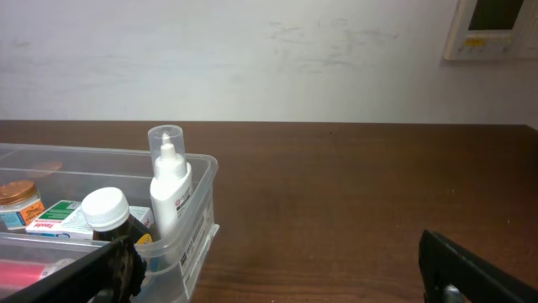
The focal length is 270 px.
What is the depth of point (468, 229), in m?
0.33
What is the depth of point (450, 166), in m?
0.46
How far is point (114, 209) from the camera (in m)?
0.22
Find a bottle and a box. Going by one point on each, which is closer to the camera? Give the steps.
Bottle: at (171, 188), depth ≈ 24.6 cm
Box: at (87, 169), depth ≈ 30.7 cm
Compare the depths: 24.6 < 30.7
Closer: bottle
